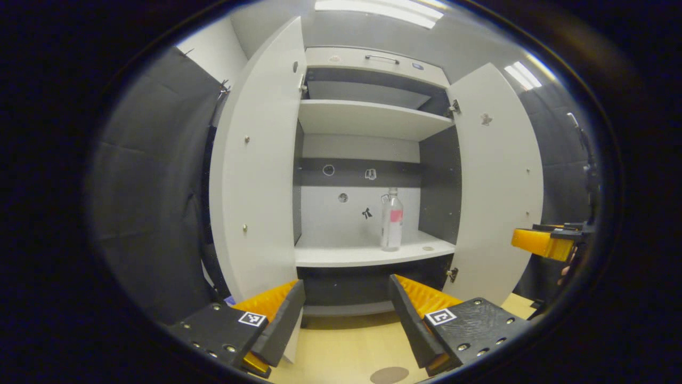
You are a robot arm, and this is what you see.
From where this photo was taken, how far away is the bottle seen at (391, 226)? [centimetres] Somewhere near 45.1 centimetres.
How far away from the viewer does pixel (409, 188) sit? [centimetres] That's 67.8 centimetres.
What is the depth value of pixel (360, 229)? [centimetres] Maybe 66.6 centimetres.
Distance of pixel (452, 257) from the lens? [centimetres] It's about 42.7 centimetres away.
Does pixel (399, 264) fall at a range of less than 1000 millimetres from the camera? Yes
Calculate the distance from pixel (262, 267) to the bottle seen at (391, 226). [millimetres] Looks like 359 millimetres.
